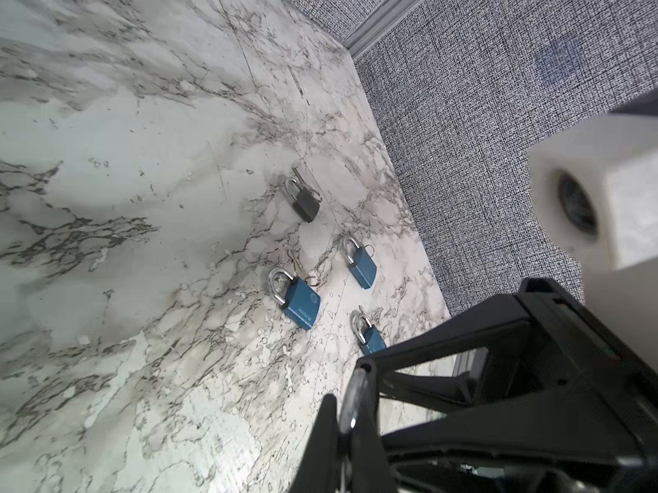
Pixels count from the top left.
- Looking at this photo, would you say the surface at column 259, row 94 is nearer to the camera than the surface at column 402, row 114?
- yes
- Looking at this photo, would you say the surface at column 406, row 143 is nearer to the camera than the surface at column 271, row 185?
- no
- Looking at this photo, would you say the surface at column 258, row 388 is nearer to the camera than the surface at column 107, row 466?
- no
